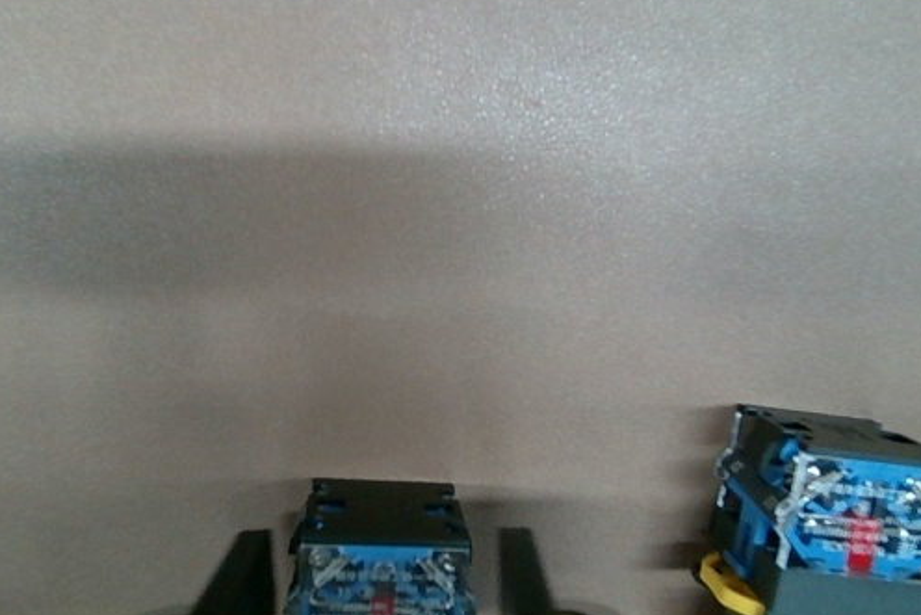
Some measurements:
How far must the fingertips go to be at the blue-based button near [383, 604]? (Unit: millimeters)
28
